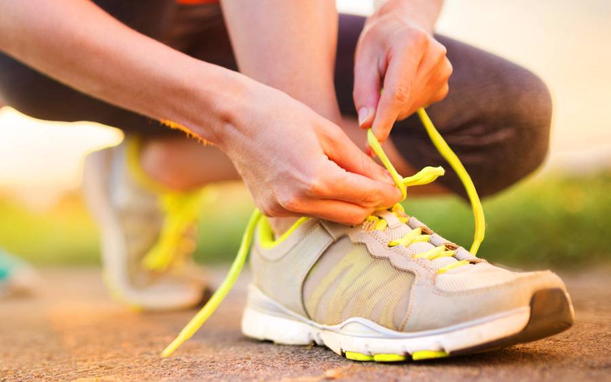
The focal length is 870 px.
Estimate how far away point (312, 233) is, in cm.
64.8
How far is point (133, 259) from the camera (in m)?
0.995
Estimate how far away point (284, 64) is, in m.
0.648
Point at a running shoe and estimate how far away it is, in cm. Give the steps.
Location: (390, 285)
Edges: (227, 279), (566, 292)
Size in the image = √((566 - 227)² + (292 - 279)²) = 339 px
True size ≈ 23.6 cm
Distance from the camera = focal length × true size / size in the image = 870 × 23.6 / 339 = 60.6 cm
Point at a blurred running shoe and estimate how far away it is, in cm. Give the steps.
Location: (143, 232)
Edges: (108, 148), (177, 308)
Size in the image = √((177 - 108)² + (308 - 148)²) = 174 px
True size ≈ 20.4 cm
Distance from the camera = focal length × true size / size in the image = 870 × 20.4 / 174 = 102.0 cm
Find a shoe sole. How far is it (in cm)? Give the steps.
Location: (421, 342)
Edges: (244, 334), (570, 323)
Size in the image = √((570 - 244)² + (334 - 323)²) = 326 px
True size ≈ 21.2 cm
Distance from the camera = focal length × true size / size in the image = 870 × 21.2 / 326 = 56.6 cm
